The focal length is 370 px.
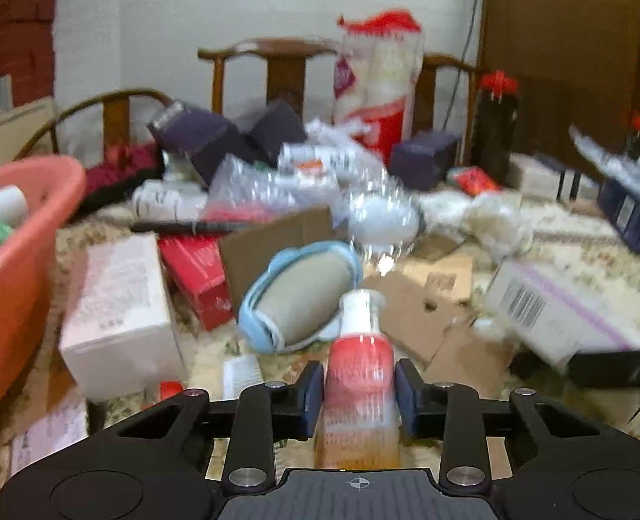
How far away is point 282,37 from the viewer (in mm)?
1149

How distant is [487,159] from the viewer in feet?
1.64

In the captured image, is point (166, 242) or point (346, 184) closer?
point (166, 242)

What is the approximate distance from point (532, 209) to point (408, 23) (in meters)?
0.29

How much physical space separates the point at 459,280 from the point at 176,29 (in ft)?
4.49

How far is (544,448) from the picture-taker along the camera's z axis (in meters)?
0.06

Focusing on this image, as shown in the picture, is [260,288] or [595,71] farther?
[595,71]

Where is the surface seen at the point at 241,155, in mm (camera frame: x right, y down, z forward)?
(-78, -103, 353)

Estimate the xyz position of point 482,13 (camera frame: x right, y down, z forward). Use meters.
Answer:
(0.610, -0.996, 1.136)

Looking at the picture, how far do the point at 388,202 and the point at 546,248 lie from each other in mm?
181

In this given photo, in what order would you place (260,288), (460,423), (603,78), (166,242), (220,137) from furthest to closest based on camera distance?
1. (603,78)
2. (220,137)
3. (166,242)
4. (260,288)
5. (460,423)

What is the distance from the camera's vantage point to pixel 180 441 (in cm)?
7.0

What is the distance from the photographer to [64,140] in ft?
3.92

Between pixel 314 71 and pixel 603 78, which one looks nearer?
pixel 603 78

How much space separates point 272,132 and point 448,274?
0.766 ft

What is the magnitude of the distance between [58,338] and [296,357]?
176 millimetres

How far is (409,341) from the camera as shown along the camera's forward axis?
0.21 m

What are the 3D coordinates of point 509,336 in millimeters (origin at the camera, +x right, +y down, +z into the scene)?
(122, 49, 215)

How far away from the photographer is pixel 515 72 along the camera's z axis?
1042mm

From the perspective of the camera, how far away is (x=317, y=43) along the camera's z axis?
872 millimetres

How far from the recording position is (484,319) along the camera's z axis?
232 mm

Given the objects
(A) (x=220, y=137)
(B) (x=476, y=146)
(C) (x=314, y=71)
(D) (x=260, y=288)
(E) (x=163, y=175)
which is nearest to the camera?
(D) (x=260, y=288)

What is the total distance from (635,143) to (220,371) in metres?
0.71
